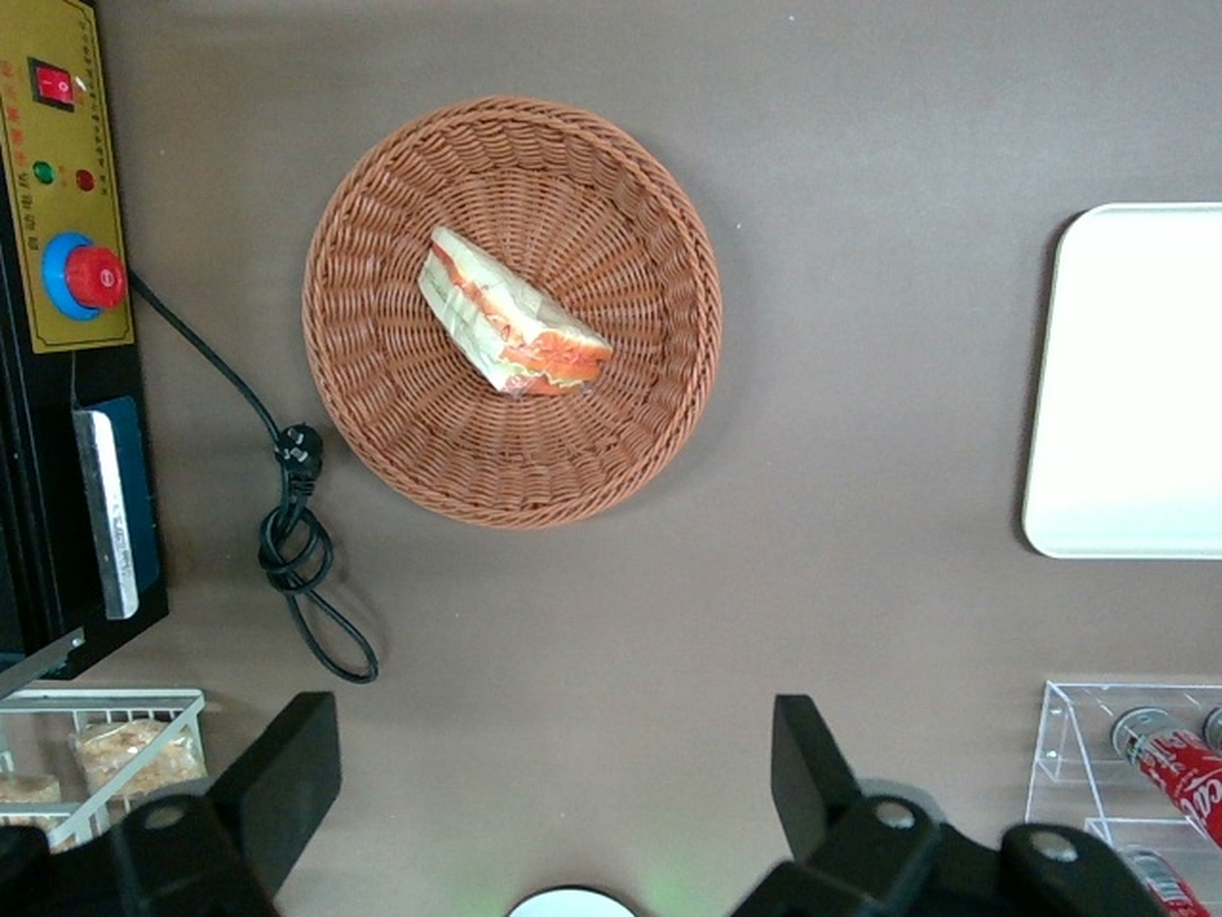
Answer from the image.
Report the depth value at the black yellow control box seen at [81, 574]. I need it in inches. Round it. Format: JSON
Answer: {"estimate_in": 20}
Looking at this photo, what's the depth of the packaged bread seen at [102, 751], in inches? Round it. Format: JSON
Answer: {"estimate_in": 25}
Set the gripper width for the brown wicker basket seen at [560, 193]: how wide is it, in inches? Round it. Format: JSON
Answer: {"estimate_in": 11}
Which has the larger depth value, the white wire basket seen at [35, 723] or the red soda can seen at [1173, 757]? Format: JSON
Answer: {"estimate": "white wire basket"}
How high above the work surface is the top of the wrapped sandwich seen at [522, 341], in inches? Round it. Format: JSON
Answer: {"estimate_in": 5}
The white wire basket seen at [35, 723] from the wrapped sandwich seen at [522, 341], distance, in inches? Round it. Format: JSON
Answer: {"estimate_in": 24}
